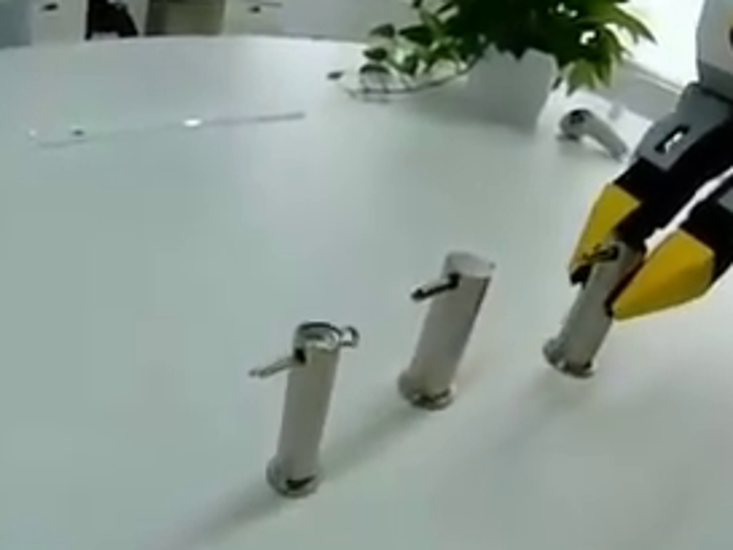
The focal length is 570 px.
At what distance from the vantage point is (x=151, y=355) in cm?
22.8

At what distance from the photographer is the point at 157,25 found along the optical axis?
3.386 m

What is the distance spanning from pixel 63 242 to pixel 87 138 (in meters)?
0.197

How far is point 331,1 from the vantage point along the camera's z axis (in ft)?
10.681

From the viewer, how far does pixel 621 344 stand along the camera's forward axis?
0.328m

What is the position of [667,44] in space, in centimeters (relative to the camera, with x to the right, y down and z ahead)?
(131.5, -104.6, 211.2)

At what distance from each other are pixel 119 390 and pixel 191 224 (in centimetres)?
15.5

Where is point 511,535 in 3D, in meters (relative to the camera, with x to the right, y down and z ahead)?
(0.054, 0.093, 0.186)

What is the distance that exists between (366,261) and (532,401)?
0.439 feet

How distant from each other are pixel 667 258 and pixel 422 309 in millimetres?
138

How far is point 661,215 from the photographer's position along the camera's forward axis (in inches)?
9.19

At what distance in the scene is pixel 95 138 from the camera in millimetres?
450

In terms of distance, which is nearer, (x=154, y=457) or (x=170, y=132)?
(x=154, y=457)

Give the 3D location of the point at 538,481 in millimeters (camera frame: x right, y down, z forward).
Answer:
(70, 82, 212)

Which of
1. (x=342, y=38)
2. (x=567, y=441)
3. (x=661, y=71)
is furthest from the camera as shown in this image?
(x=342, y=38)

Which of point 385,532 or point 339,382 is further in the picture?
point 339,382

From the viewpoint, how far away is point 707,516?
0.690 ft

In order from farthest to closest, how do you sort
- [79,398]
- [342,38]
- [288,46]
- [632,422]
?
[342,38] > [288,46] > [632,422] > [79,398]

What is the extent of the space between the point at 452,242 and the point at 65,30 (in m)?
2.716

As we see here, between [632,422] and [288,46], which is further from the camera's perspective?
[288,46]

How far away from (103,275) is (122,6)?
12.338ft

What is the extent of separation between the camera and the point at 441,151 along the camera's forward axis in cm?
60.2

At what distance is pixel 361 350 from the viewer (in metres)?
0.265
